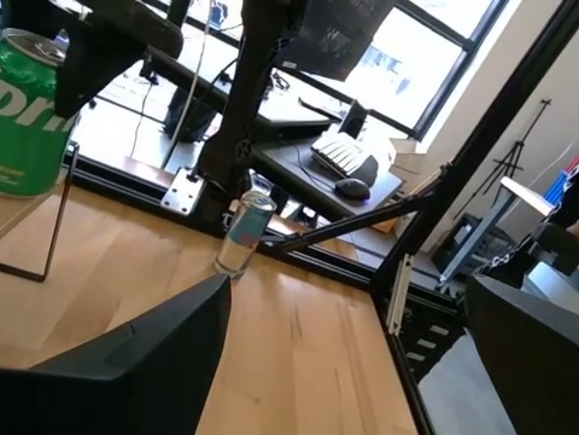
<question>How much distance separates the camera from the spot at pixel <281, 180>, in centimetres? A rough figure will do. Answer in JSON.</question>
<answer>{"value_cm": 98}</answer>
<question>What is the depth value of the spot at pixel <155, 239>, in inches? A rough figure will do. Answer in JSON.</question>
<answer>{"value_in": 25}</answer>
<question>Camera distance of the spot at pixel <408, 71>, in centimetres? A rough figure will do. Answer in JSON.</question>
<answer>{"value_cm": 343}</answer>
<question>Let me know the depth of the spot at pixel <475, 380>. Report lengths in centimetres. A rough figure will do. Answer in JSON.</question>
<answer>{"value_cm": 228}</answer>
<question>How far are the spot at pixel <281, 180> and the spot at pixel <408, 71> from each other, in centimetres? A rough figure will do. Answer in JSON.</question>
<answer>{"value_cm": 294}</answer>
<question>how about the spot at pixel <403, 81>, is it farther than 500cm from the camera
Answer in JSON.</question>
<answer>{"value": false}</answer>
